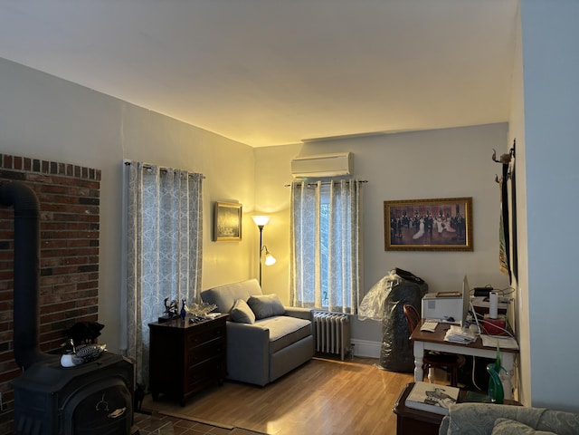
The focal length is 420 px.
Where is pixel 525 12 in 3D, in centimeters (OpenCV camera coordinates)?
(110, -96, 194)

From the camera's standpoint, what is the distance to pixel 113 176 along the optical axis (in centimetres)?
364

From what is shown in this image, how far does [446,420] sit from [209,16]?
7.53 ft

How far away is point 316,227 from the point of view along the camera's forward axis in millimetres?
5332

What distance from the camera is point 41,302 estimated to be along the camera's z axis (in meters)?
2.95

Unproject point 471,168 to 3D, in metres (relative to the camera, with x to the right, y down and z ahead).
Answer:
(2.04, -0.55, 4.64)

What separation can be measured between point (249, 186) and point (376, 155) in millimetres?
1772

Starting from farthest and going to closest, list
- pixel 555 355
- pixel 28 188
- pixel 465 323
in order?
pixel 465 323
pixel 28 188
pixel 555 355

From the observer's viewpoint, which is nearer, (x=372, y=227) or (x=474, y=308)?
(x=474, y=308)

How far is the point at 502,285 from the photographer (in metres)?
4.43

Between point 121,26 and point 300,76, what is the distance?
130 cm

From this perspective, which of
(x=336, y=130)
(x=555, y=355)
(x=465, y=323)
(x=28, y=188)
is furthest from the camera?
(x=336, y=130)

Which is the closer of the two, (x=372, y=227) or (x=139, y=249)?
(x=139, y=249)

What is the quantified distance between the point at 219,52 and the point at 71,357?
6.99 feet

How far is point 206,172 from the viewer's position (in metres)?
4.82

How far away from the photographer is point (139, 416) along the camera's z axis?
3369mm

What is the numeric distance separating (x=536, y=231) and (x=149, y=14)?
223cm

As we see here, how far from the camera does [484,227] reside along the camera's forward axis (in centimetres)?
455

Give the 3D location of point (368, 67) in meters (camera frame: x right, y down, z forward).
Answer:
(0.56, -1.07, 2.96)

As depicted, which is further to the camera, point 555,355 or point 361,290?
point 361,290

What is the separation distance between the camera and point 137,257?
148 inches

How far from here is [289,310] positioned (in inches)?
198

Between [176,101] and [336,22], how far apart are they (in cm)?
191
